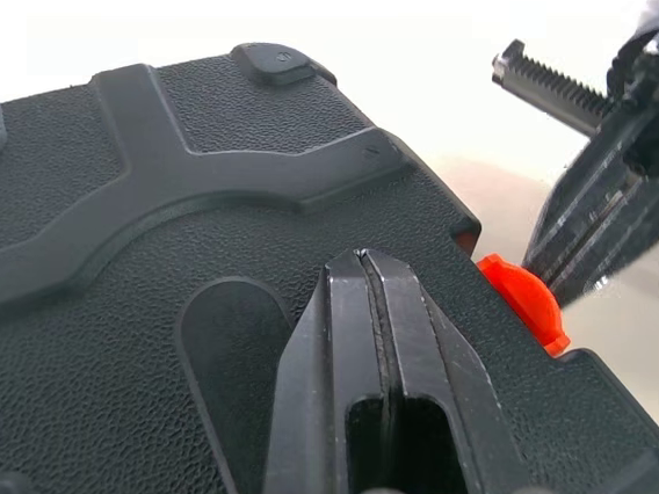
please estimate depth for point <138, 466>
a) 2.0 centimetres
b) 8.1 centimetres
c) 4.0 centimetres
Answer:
b
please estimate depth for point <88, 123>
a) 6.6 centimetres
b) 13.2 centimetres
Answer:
b
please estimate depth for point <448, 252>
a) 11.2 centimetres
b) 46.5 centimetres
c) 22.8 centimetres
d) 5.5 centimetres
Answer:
a
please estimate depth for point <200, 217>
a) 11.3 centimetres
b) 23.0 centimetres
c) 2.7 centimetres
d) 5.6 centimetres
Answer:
a
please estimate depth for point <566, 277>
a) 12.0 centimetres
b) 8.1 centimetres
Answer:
a
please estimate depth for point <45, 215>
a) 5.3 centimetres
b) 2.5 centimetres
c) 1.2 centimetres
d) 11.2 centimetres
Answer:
d
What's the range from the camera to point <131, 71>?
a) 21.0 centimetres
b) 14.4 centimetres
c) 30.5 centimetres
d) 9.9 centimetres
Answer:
b
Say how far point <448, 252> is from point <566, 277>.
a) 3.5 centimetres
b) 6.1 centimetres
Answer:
a
